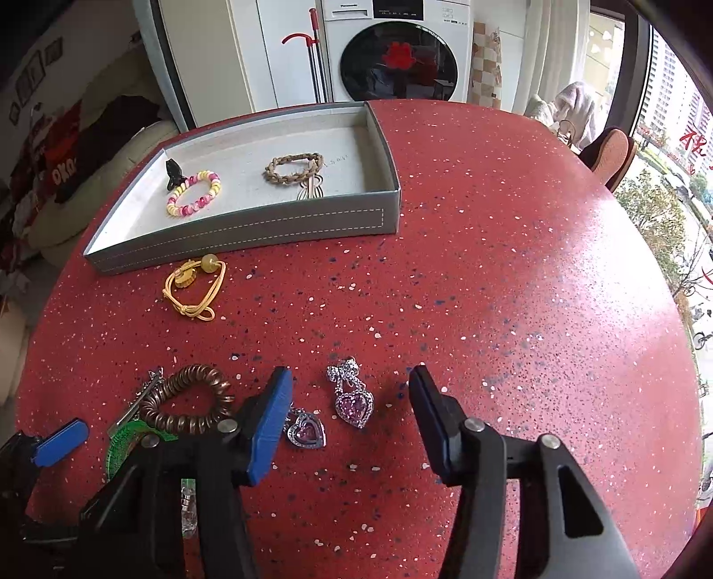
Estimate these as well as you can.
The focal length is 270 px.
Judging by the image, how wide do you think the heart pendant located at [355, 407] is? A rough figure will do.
~2 cm
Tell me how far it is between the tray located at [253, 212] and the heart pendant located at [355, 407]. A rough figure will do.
~13 cm
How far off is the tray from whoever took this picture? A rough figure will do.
~16 cm
